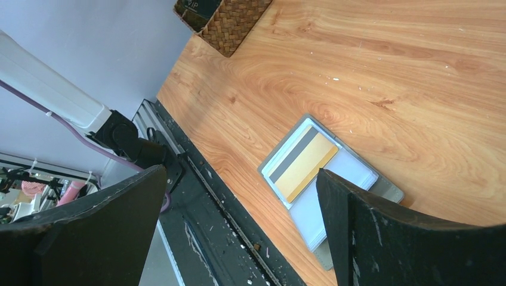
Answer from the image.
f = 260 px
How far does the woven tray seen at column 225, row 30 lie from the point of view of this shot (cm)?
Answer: I'd say 48.7 cm.
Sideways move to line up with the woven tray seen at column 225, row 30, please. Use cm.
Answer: Roughly 4.3 cm left for the woven tray seen at column 225, row 30.
